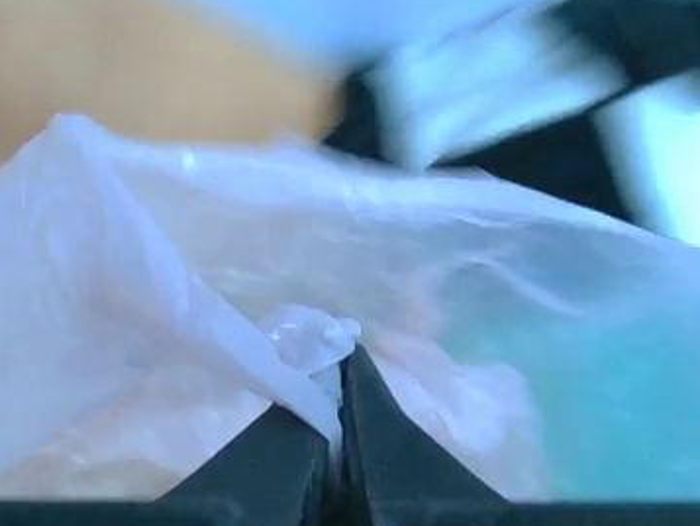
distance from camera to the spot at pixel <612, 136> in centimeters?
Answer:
about 62.1 cm
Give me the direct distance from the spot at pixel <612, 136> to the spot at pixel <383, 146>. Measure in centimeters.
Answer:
about 18.4 cm
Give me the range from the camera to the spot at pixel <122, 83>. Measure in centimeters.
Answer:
about 58.5 cm
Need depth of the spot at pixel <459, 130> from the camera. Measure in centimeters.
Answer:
about 67.2 cm
